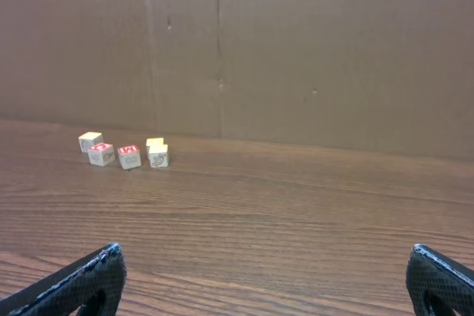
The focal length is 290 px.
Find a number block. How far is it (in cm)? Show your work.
Position in the image: (101, 150)
Endpoints: (99, 143), (104, 166)
Apparent size = sqrt((104 - 99)^2 + (166 - 143)^2) = 24 px
Actual size: about 4.1 cm
Distance from the camera = focal length * actual size / apparent size = 290 * 4.1 / 24 = 49.5 cm
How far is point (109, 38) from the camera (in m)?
0.586
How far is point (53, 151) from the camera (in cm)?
54.4
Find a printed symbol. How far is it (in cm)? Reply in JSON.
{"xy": [159, 158], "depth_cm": 51.1}
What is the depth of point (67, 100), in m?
0.668
